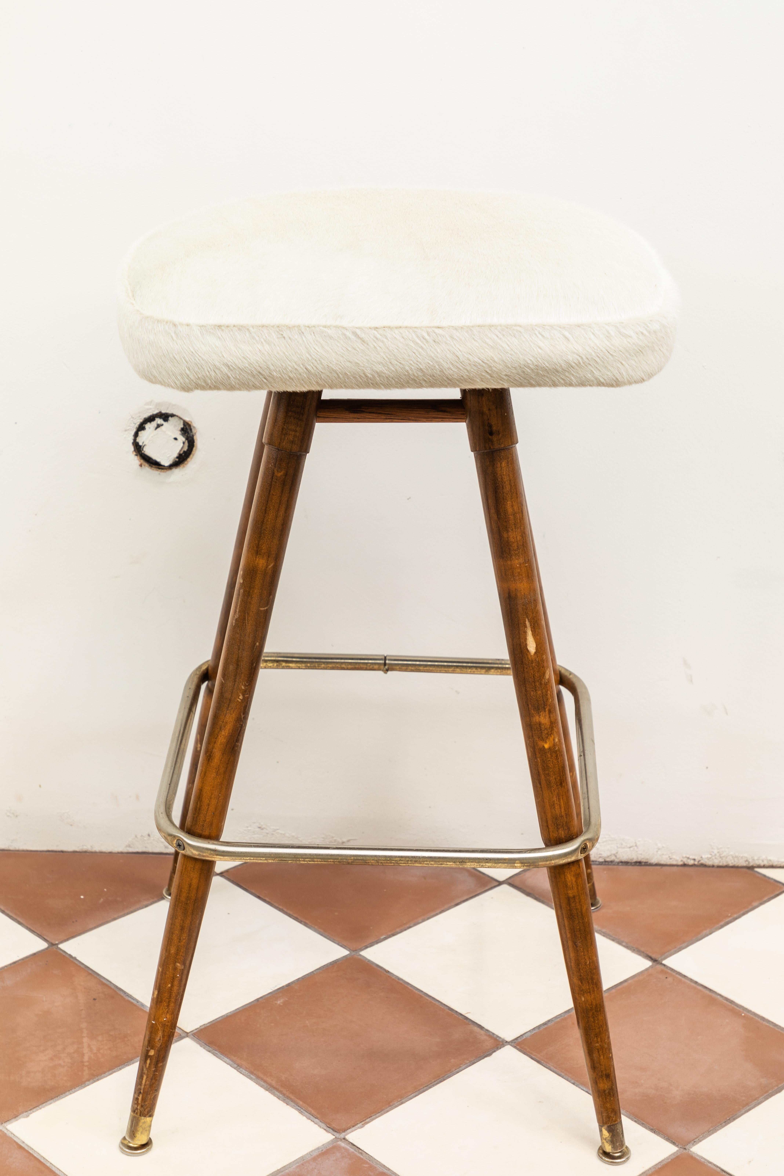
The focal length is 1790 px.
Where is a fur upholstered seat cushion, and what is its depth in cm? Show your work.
Pixel: (393, 296)
Edges: (120, 296), (675, 292)
Span in pixels = sqrt((675 - 120)**2 + (296 - 292)**2) = 555 px
True span ~ 42.0 cm
Depth = focal length * true span / span in pixels = 1790 * 42.0 / 555 = 135.5 cm
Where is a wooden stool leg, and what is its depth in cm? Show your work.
Pixel: (545, 735)
Edges: (487, 388), (616, 1159)
Span in pixels = sqrt((616 - 487)**2 + (1159 - 388)**2) = 782 px
True span ~ 66.7 cm
Depth = focal length * true span / span in pixels = 1790 * 66.7 / 782 = 152.7 cm
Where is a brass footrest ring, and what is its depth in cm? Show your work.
Pixel: (381, 852)
Edges: (162, 777), (596, 777)
Span in pixels = 596 - 162 = 434 px
True span ~ 37.5 cm
Depth = focal length * true span / span in pixels = 1790 * 37.5 / 434 = 154.7 cm
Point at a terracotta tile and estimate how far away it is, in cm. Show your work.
Pixel: (347, 1041)
Edges: (199, 1036), (495, 1043)
Span in pixels = sqrt((495 - 199)**2 + (1043 - 1036)**2) = 296 px
True span ~ 29.4 cm
Depth = focal length * true span / span in pixels = 1790 * 29.4 / 296 = 177.8 cm
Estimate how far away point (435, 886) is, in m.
2.047
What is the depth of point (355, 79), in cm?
179.9
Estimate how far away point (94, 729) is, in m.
2.071
